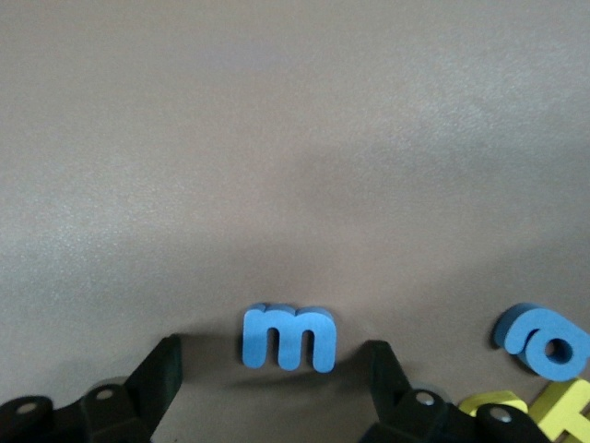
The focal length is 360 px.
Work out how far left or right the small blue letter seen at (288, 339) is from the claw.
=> 0.7 cm to the right.
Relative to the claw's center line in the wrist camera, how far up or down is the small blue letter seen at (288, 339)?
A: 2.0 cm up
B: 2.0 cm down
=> A
